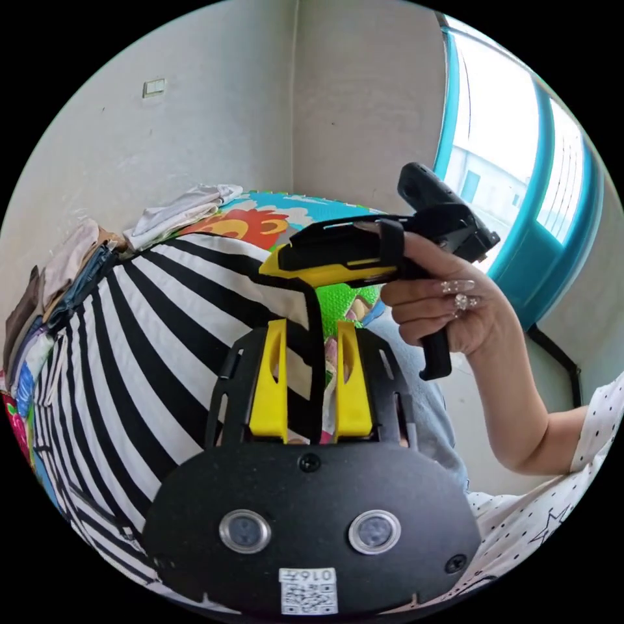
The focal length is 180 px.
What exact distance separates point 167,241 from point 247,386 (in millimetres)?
637

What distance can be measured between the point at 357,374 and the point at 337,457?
0.041 m

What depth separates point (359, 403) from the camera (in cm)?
6.8

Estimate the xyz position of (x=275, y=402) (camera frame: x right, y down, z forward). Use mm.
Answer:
(-16, 34, 70)

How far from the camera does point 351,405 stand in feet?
0.222

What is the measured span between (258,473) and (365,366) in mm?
64

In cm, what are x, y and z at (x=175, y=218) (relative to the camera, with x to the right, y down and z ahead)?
(-49.6, -35.4, 48.6)

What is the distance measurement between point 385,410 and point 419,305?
87 millimetres

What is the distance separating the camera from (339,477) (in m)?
0.041

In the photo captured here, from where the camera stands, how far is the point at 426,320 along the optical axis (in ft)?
0.402

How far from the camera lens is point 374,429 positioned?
0.196 feet

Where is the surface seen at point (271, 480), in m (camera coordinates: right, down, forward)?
(-0.012, 0.047, 0.040)

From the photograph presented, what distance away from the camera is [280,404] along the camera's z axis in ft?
0.226

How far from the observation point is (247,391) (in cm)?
7.3

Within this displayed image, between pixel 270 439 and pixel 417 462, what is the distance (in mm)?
53

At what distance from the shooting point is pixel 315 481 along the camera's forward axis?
0.040 meters

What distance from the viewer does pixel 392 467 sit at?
0.137 ft
